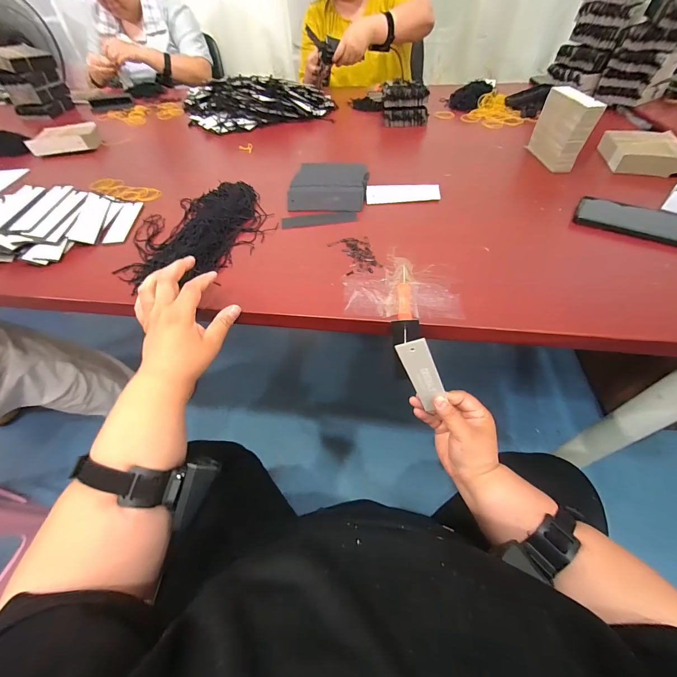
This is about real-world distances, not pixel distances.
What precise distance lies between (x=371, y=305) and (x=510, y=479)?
26.3 cm

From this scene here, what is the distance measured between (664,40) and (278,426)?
1339 mm

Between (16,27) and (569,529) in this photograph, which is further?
(16,27)

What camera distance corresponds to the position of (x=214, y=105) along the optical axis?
82.4cm

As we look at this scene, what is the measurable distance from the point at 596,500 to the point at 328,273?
570 mm

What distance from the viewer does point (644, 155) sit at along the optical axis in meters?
0.533

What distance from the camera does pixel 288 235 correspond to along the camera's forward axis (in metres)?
0.502

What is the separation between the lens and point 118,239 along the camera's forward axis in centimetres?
52.1

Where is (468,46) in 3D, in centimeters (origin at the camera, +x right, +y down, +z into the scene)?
(59.6, -134.0, 142.7)

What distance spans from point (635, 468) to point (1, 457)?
2.013 meters

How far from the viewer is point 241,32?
5.117 ft

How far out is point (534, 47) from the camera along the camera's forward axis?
1.350 m

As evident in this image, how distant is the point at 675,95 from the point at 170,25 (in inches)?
65.54

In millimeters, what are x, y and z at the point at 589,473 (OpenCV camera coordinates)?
(774, 416, 958)

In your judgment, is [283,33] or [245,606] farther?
[283,33]

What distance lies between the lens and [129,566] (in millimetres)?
289

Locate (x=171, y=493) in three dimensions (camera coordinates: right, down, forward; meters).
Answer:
(-0.176, 0.164, 0.329)

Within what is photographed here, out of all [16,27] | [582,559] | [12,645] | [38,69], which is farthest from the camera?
[16,27]

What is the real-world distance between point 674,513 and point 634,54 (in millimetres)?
1099

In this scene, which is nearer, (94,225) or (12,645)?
(12,645)

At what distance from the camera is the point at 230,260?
0.464m

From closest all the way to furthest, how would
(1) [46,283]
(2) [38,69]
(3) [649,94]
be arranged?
(1) [46,283]
(3) [649,94]
(2) [38,69]

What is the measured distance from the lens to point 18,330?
722 millimetres
